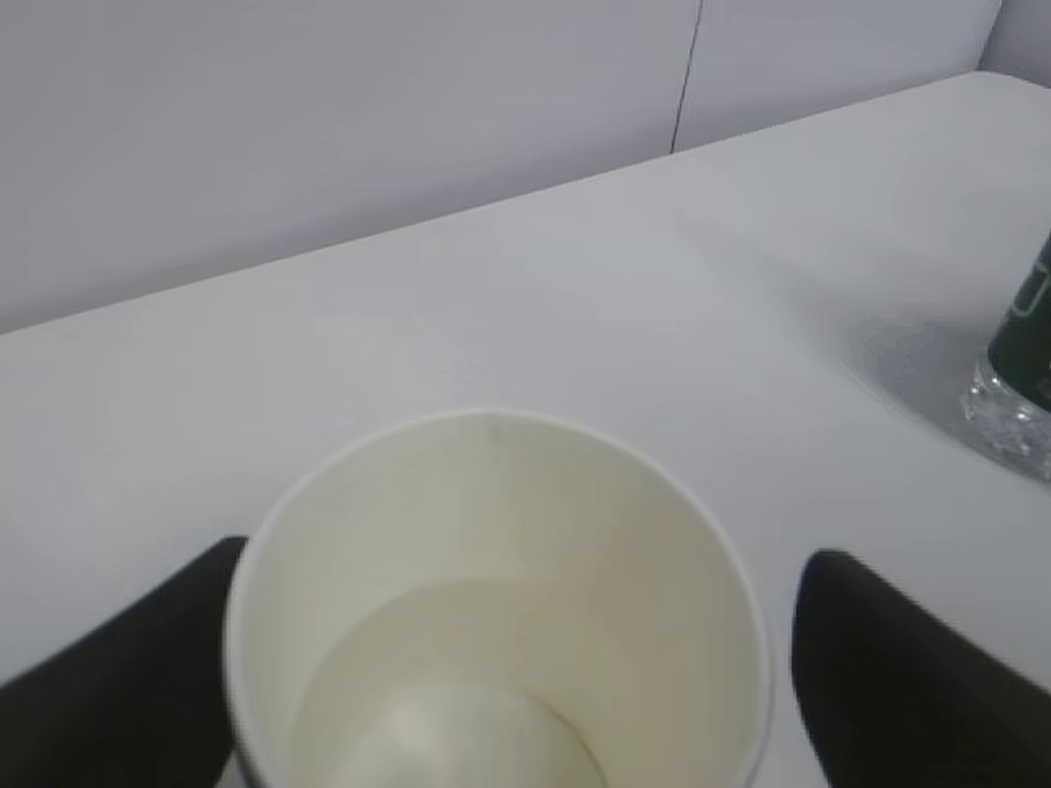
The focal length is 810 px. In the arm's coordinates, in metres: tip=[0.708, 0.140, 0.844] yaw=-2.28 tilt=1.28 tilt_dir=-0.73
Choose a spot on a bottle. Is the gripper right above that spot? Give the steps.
Bottle: at (1009, 394)
Where the gripper would land: (519, 766)
Offset right in the image ~ 0.162 m
Offset up in the image ~ 0.135 m
Image right, in the arm's axes = (cos(yaw), sin(yaw)) = (cos(-2.28), sin(-2.28)) = (-0.651, -0.759)
Image up, in the arm's axes = (-sin(yaw), cos(yaw)) = (0.759, -0.651)
Move = offset right * image right + offset up * image up = 0.162 * (-0.651, -0.759) + 0.135 * (0.759, -0.651) = (-0.003, -0.211) m
Target = tip + move = (0.708, 0.140) + (-0.003, -0.211) = (0.705, -0.071) m
Length of the move = sqrt((-0.003)**2 + (-0.211)**2) = 0.211 m
Lined up (within 0.02 m)? 0.211 >= 0.02, so no
